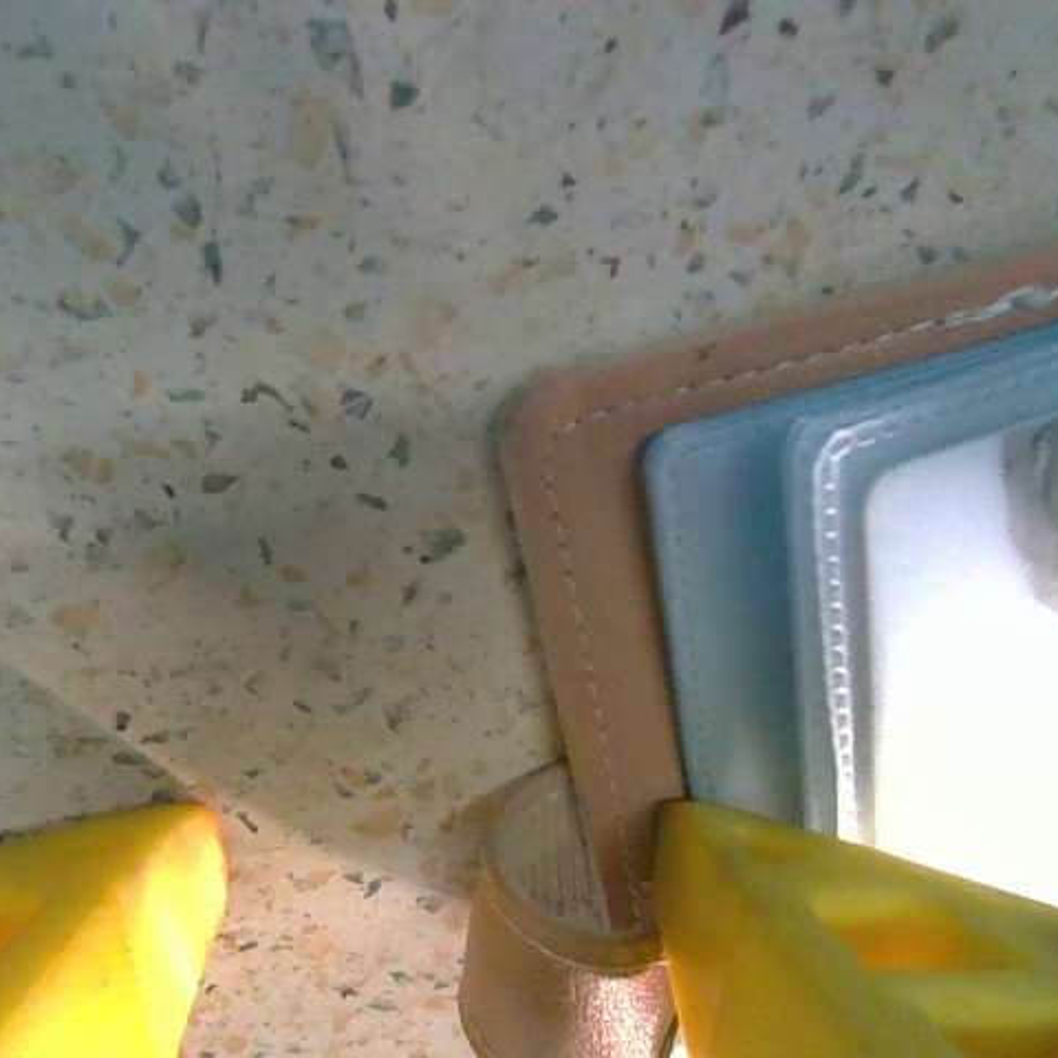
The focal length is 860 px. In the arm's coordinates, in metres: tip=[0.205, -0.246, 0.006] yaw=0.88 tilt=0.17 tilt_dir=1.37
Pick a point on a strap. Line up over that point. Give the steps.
Strap: pixel (556, 986)
Where the gripper would land: (427, 841)
Offset right in the picture ≈ 0.011 m
Offset up in the picture ≈ -0.010 m
Picture right, in the arm's axes = (cos(yaw), sin(yaw)) = (cos(0.88), sin(0.88)) = (0.637, 0.771)
Picture up, in the arm's axes = (-sin(yaw), cos(yaw)) = (-0.771, 0.637)
Move = offset right · picture right + offset up · picture up = 0.011 · (0.637, 0.771) + (-0.010) · (-0.771, 0.637) = (0.015, 0.002) m
New position = tip + move = (0.205, -0.246) + (0.015, 0.002) = (0.220, -0.244) m
Distance to move = √(0.015² + 0.002²) = 0.015 m
Lined up already (within 0.02 m)? 0.015 < 0.02, so yes
